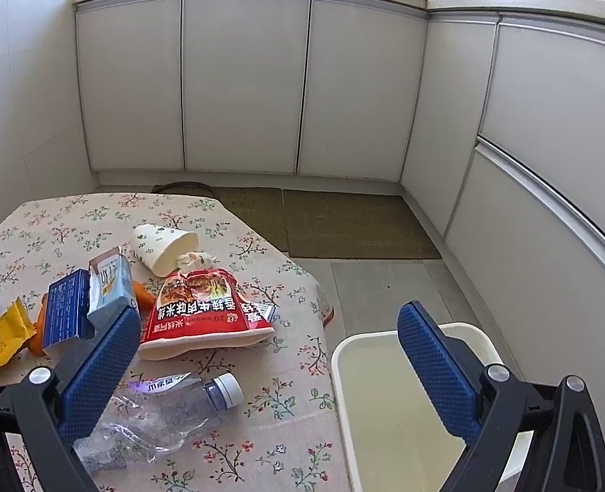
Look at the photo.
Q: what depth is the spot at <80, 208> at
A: 47.8 centimetres
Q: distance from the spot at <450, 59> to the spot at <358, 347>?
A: 83.6 centimetres
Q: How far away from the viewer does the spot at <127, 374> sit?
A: 27.6 centimetres
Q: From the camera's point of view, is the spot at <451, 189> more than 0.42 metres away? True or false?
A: true
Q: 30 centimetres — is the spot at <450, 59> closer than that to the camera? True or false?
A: false
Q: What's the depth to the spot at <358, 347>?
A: 36.1 centimetres
